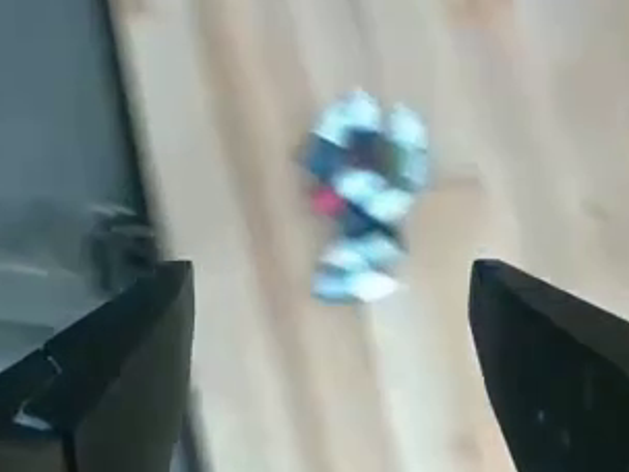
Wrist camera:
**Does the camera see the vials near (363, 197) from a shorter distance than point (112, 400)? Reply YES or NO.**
NO

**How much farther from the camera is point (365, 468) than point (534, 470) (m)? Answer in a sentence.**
In this image, point (365, 468) is behind point (534, 470) by roughly 0.342 metres.

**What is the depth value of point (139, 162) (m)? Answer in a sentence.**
The picture puts point (139, 162) at a depth of 0.495 metres.

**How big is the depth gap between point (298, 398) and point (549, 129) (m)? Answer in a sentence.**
From the camera, point (298, 398) is more distant than point (549, 129) by 0.066 metres.

